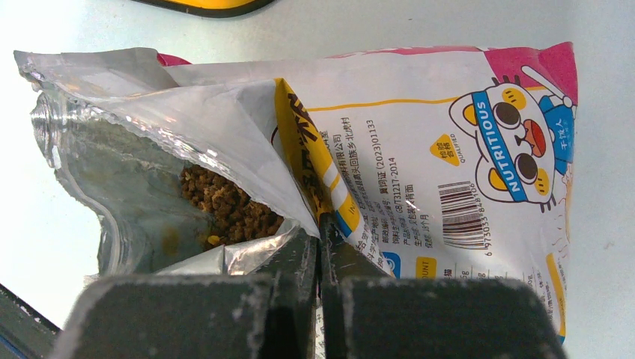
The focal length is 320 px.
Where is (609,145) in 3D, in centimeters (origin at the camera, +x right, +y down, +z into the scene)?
(22.2, -2.6, 24.4)

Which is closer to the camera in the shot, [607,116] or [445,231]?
[445,231]

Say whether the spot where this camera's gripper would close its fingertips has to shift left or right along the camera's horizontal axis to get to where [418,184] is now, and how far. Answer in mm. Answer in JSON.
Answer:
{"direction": "right", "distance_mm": 42}

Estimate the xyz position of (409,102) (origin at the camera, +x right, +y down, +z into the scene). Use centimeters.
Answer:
(3.8, -3.4, 13.9)

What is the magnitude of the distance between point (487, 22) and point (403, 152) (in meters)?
0.202

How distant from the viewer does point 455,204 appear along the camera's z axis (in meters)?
0.138

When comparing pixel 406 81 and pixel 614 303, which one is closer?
pixel 406 81

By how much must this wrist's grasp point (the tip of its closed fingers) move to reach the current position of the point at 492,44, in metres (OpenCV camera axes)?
(0.142, -0.129, 0.112)

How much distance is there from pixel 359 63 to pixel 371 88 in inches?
0.62

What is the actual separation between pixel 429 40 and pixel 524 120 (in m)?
0.159

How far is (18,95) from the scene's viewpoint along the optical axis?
41.0 cm

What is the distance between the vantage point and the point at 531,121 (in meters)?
0.147

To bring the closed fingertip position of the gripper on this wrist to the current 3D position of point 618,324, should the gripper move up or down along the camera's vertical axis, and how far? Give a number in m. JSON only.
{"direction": "down", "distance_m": 0.095}

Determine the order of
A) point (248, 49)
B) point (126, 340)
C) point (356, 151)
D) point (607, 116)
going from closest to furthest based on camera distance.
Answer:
point (126, 340) < point (356, 151) < point (607, 116) < point (248, 49)

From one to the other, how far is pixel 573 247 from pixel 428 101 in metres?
0.212

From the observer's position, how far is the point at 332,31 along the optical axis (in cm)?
29.7

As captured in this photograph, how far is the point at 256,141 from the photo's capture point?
99 millimetres

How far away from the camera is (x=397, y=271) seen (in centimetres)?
15.2

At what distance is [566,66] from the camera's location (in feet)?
0.546

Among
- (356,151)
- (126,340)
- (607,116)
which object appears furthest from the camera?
(607,116)

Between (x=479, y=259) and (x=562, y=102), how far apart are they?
0.289 ft

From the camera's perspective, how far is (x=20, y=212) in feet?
1.377

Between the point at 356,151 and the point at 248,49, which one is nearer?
the point at 356,151

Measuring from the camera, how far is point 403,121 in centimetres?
13.6

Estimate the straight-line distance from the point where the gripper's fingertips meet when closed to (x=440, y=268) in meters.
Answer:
0.062

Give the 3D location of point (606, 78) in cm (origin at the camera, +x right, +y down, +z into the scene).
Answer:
(21.7, -7.7, 24.2)

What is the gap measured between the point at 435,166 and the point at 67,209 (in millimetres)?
450
